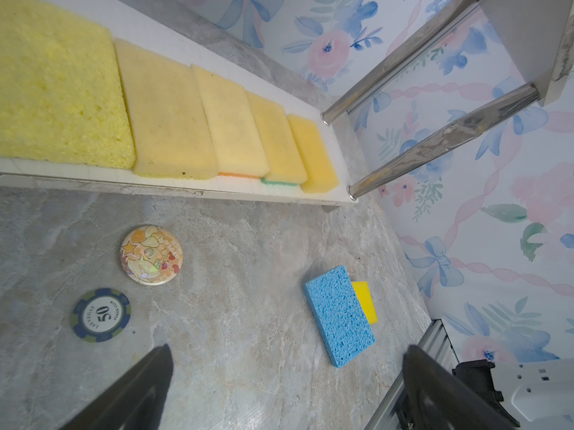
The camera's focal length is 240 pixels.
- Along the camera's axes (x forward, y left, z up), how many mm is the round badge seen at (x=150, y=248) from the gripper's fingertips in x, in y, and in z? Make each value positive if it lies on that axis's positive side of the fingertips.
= (146, 135, 25)
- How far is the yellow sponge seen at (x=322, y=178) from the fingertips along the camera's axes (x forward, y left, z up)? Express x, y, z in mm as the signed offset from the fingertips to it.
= (258, -53, 109)
